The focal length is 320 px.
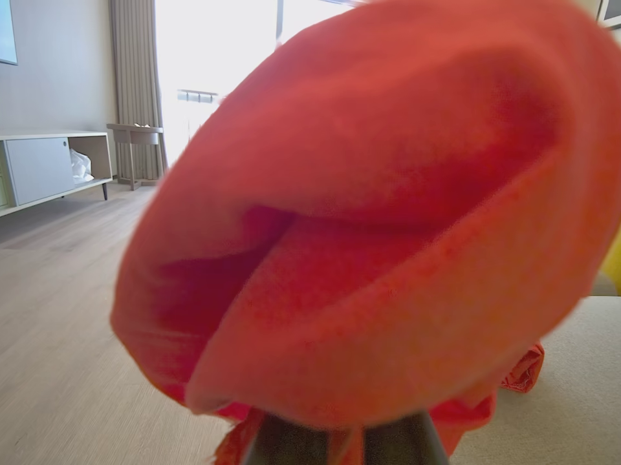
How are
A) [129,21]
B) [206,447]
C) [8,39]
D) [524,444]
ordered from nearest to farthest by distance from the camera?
[524,444]
[206,447]
[8,39]
[129,21]

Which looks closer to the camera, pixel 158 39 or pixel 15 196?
pixel 15 196

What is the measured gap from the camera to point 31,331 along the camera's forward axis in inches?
39.59

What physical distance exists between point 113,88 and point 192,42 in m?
0.849

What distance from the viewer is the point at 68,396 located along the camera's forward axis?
0.781m

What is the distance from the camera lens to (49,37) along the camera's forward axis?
215.9cm

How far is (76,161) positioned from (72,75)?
32.95 inches

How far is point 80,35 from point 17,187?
156.5 centimetres

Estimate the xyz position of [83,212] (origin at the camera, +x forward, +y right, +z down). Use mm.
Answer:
(2145, -1424, -124)

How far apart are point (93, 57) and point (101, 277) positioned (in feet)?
7.304

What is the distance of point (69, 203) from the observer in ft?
7.627

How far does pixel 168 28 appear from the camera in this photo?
310.9 centimetres

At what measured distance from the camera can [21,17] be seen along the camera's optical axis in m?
1.906

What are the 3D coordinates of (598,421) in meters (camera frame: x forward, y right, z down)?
(0.301, 0.306, 0.204)

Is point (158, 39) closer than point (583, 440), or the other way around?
point (583, 440)

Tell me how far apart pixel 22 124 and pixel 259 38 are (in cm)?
216.2

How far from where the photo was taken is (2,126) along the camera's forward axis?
186.6cm

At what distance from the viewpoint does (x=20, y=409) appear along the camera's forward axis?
2.426 feet

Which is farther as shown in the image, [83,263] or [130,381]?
[83,263]

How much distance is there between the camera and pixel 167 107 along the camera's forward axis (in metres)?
3.158

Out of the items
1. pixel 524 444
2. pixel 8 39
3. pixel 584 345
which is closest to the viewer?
pixel 524 444

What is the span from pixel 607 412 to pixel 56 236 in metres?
2.158

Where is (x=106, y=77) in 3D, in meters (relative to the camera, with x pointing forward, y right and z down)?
(2.850, -1.726, -1.322)
